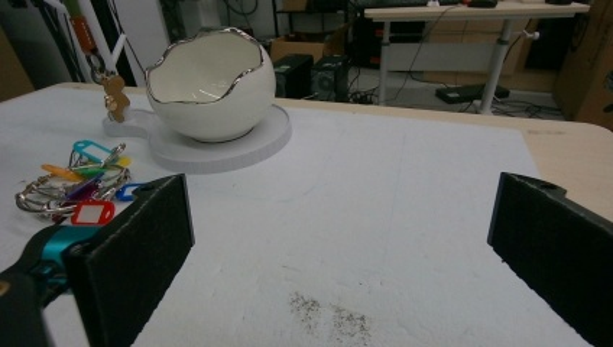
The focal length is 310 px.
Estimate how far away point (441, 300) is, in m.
0.188
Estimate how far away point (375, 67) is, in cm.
271.4
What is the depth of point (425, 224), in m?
0.240
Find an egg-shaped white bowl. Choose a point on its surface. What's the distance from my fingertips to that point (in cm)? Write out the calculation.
Where the fingertips would meet: at (331, 197), depth ≈ 11.2 cm
Egg-shaped white bowl: at (211, 83), depth ≈ 38.1 cm
Forward = object depth − fingertip depth = 38.1 − 11.2 = 26.9 cm
Right of the fingertips ≈ -12.3 cm
Down from the fingertips ≈ -11.9 cm
Distance = √(forward² + right² + down²) = √(26.9² + (-12.3)² + (-11.9)²) = 31.9 cm
